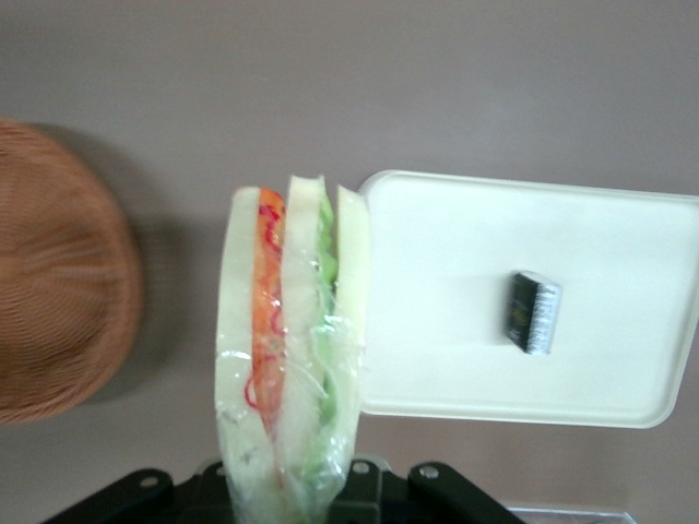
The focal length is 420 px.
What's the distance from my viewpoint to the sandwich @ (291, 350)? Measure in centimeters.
11.2 cm
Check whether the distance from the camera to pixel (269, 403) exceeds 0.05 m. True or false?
True
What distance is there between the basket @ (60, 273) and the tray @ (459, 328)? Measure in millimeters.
413 mm
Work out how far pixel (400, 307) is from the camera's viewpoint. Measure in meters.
0.450 m
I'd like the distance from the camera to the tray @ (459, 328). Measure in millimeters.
458 mm
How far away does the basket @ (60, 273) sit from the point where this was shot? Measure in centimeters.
42.0 cm
